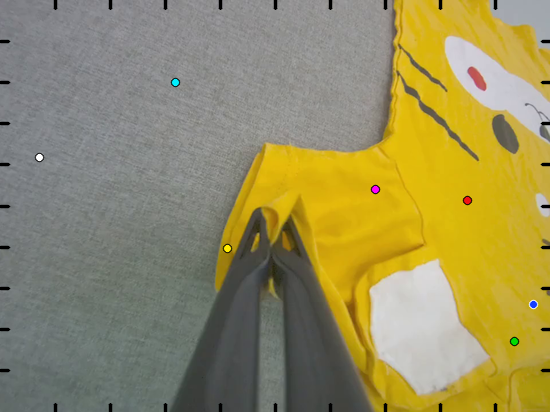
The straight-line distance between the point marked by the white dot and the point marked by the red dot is 24.0 cm.
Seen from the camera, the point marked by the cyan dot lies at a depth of 14.2 cm.
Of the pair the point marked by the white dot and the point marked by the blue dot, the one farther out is the point marked by the blue dot.
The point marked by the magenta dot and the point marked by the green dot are 11.6 cm apart.
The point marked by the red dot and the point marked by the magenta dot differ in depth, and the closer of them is the point marked by the magenta dot.
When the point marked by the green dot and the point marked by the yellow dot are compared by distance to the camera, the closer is the point marked by the yellow dot.
